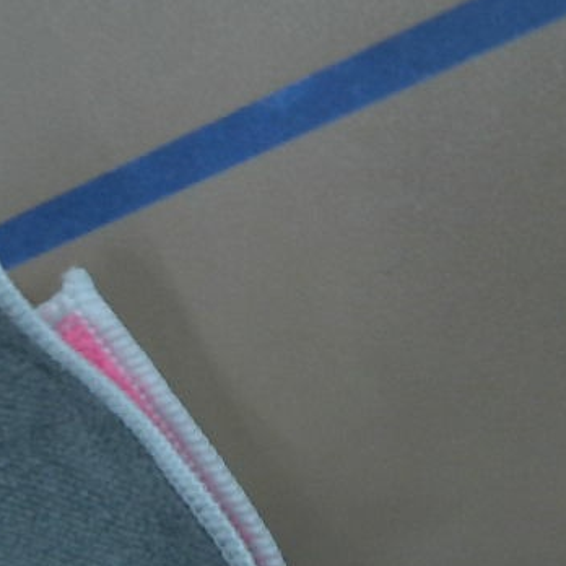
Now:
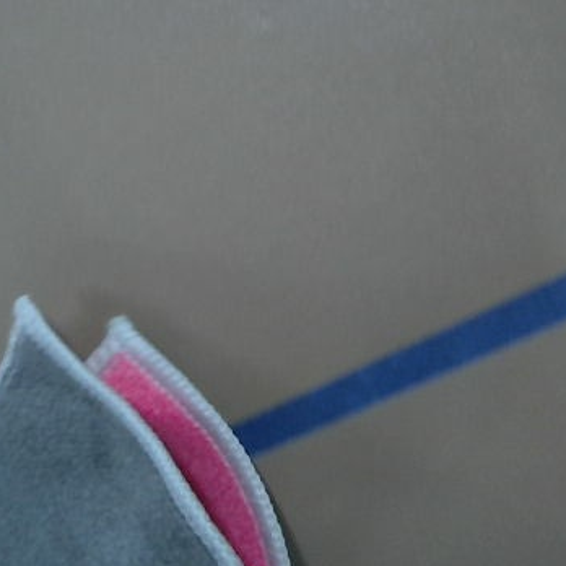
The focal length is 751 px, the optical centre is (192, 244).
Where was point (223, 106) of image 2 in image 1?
out of view
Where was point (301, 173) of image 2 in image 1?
out of view
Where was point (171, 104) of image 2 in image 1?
out of view
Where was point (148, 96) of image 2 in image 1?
out of view
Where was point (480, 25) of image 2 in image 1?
out of view
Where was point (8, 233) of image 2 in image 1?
out of view
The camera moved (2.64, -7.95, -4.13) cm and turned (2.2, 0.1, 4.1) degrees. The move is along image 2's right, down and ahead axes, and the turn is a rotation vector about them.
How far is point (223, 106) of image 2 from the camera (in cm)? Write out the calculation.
Match in image 1: out of view, so can't triangulate
Depth ≈ 19.1 cm
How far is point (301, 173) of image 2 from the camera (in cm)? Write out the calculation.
Match in image 1: out of view, so can't triangulate
Depth ≈ 18.9 cm
